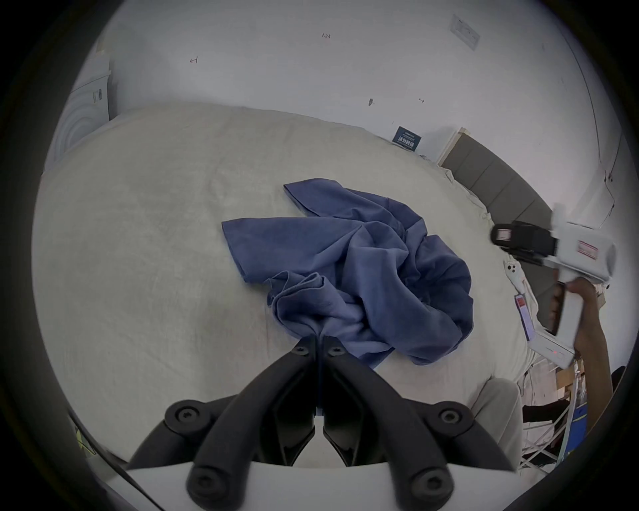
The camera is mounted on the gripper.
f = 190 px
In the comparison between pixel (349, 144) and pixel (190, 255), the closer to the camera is pixel (190, 255).
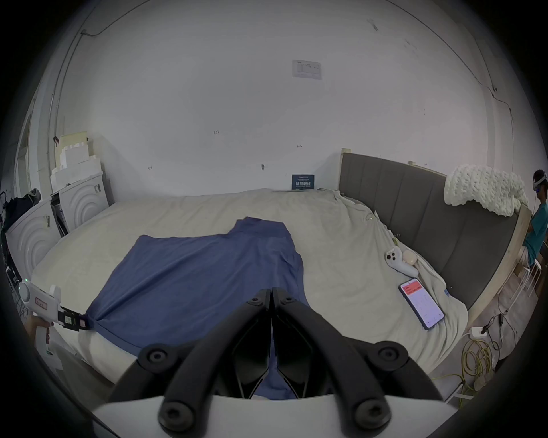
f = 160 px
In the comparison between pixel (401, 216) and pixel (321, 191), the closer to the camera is pixel (401, 216).
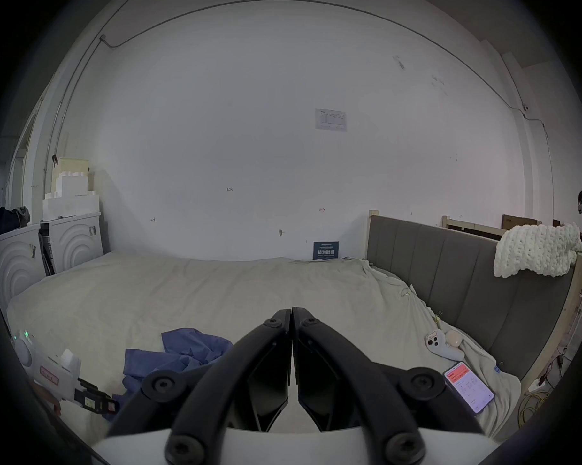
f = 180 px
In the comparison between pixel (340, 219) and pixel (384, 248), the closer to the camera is pixel (384, 248).
